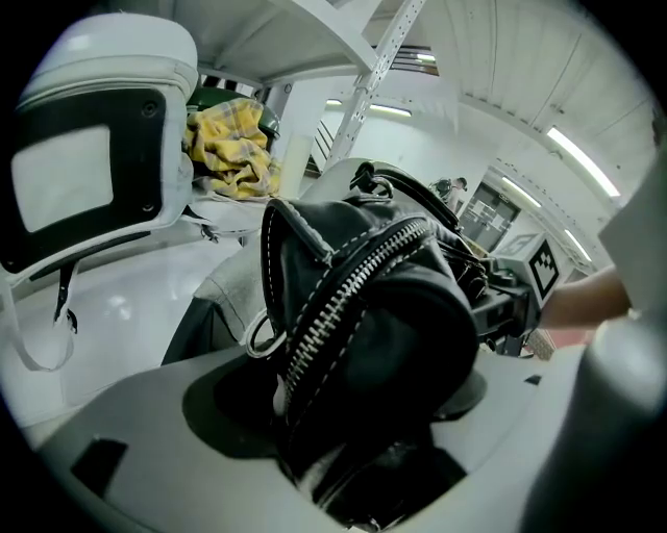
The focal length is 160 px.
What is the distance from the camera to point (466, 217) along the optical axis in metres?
3.503

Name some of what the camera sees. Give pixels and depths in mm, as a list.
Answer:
- yellow cloth [229, 147]: 214 mm

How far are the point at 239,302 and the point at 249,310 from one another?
0.105ft

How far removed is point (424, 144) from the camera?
2.848m

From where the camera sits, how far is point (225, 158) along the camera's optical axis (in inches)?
8.50

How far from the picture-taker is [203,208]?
204 millimetres

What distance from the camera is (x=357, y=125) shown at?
1.007ft

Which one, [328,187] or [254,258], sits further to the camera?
[328,187]

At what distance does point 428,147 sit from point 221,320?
4.513 m

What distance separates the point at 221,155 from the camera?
0.697 ft

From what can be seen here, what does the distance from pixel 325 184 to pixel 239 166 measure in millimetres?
173

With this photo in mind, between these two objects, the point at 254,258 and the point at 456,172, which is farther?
the point at 456,172

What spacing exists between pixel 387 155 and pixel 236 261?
4.416m

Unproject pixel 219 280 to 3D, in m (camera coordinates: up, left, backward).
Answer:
(-0.014, 0.104, -0.121)

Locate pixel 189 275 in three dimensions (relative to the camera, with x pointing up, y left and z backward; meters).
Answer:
(-0.014, 0.201, -0.169)

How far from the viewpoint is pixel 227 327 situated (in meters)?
0.135

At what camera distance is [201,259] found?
7.56 inches

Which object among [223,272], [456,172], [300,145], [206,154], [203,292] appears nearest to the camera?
[203,292]
